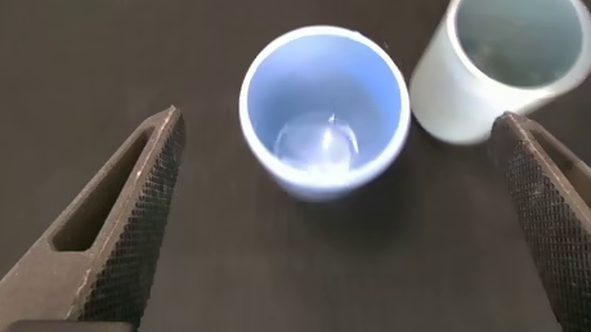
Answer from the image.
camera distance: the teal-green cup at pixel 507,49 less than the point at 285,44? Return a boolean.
false

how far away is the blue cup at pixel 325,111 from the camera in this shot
272 millimeters

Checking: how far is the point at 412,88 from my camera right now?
287 millimeters

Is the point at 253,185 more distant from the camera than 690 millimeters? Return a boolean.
false

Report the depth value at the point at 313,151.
278 millimeters

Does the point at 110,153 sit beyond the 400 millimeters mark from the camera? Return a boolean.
false

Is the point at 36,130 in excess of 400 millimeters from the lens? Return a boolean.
false

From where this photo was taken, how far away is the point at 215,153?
296 millimeters

